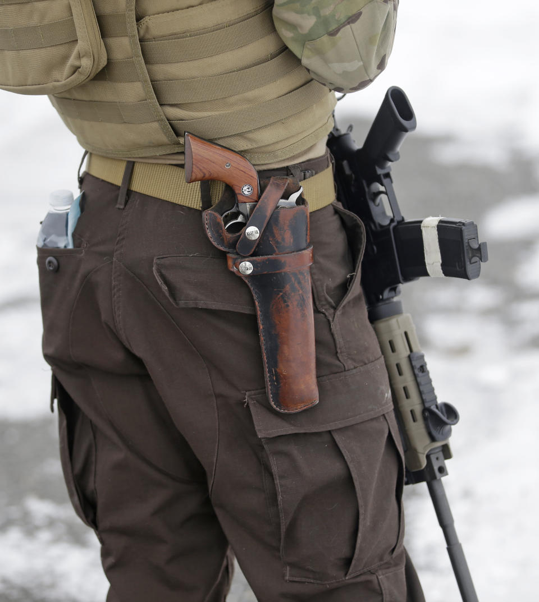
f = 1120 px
What's the camera's distance to the wooden revolver grip @ column 220, row 168? Roughly is fine. Reply in plain English. 1.2 m.
From this vantage point, how far off is the belt loop @ column 125, row 184? Roughly is fine. Reply in plain English. It's roughly 1.3 m from the lens.
Would the plastic water bottle @ column 56, row 221 be more than 2 m from the camera in this shot? (Y/N) N.
Let me know the depth of the worn brown leather holster @ column 276, row 287. Roughly is fine. Reply in plain English. It's roughly 1.3 m from the lens.
